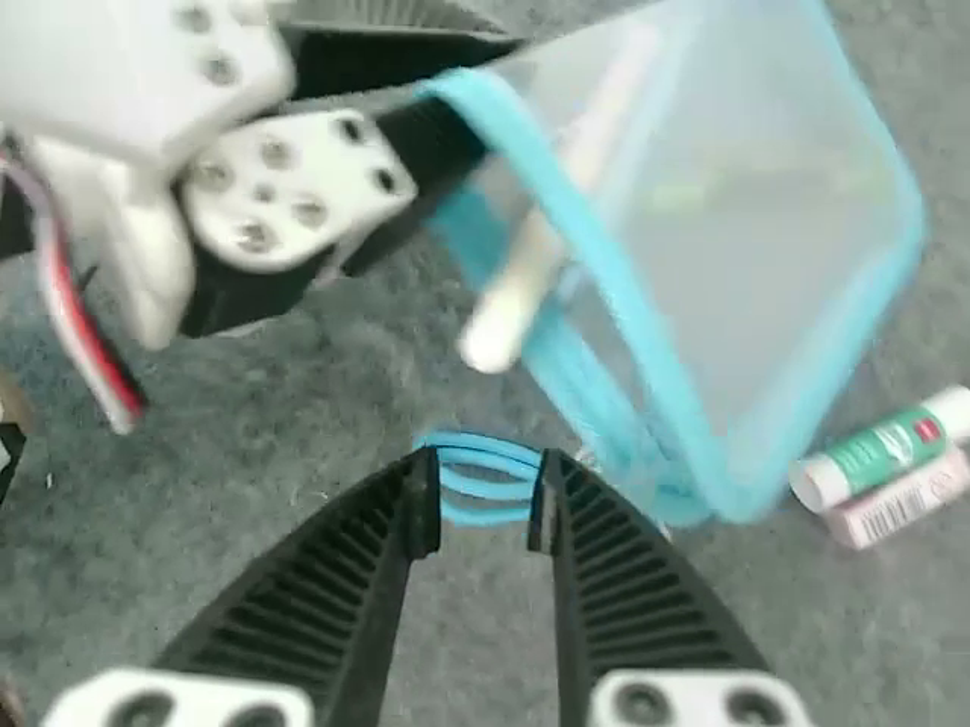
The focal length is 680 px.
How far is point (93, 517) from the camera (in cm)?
23.7
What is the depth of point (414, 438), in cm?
25.4
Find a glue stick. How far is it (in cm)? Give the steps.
Pixel: (914, 435)
Edges: (874, 426), (898, 475)
Size in the image = sqrt((898 - 874)^2 + (475 - 426)^2) = 55 px
Real size: about 2.2 cm
Depth = focal length * real size / size in the image = 680 * 2.2 / 55 = 27.2 cm
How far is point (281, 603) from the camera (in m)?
0.090
